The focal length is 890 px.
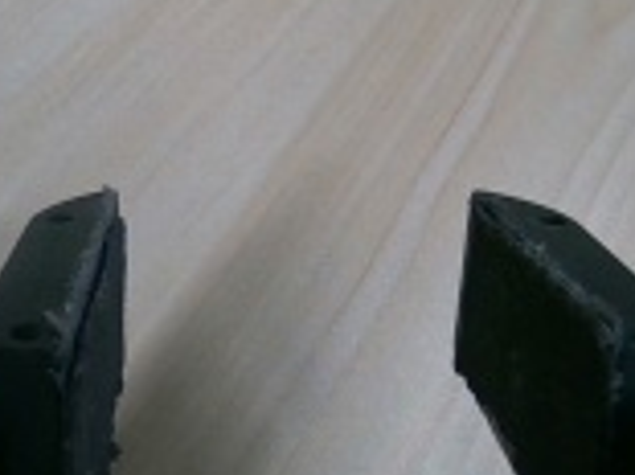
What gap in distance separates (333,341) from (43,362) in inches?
3.11

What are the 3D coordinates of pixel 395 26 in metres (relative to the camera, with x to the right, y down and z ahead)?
(0.014, -0.040, 0.171)

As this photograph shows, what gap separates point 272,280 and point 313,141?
1.07 inches

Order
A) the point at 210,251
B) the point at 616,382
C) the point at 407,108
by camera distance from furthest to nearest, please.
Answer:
the point at 407,108 > the point at 210,251 > the point at 616,382

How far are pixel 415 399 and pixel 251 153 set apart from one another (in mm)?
49

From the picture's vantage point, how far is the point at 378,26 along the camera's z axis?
169mm

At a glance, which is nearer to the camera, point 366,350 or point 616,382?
point 616,382

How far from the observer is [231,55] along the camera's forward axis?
0.16 m

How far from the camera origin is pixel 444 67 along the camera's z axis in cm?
17.1

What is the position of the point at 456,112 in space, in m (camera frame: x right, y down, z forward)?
(0.025, -0.023, 0.169)

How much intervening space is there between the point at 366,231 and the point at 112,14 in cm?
5.8

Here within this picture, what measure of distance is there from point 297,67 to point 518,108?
0.04 m

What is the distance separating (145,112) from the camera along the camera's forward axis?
0.482 feet

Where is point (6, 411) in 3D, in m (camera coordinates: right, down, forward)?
(-0.026, 0.014, 0.071)

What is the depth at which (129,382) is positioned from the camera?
0.13 m

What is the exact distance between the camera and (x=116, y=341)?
0.10 meters

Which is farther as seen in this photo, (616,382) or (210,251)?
(210,251)

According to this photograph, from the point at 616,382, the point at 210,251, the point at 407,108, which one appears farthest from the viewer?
the point at 407,108

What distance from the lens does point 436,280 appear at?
0.509ft

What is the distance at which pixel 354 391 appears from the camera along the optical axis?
0.14 m

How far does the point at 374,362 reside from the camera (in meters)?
0.15

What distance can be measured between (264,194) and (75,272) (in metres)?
0.07
